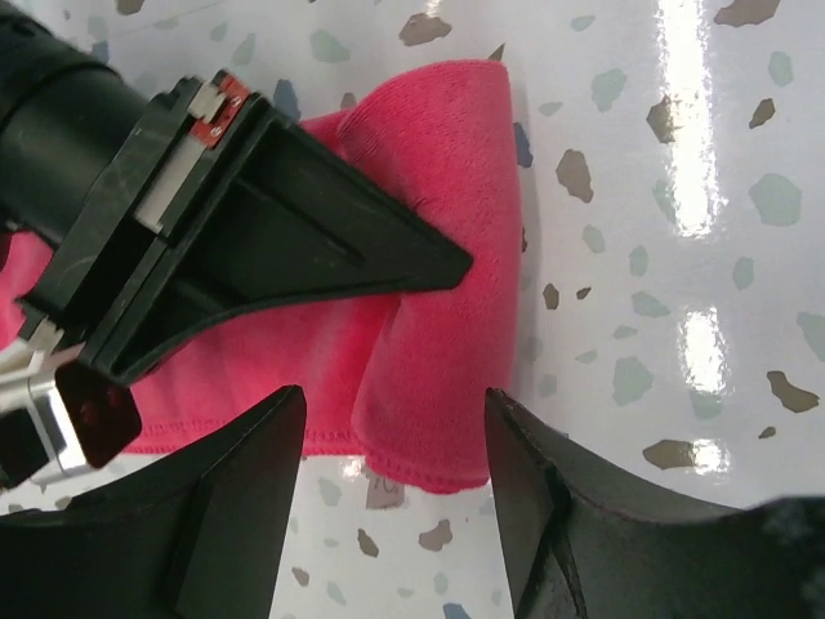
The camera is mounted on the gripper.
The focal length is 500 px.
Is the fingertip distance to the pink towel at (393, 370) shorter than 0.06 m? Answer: yes
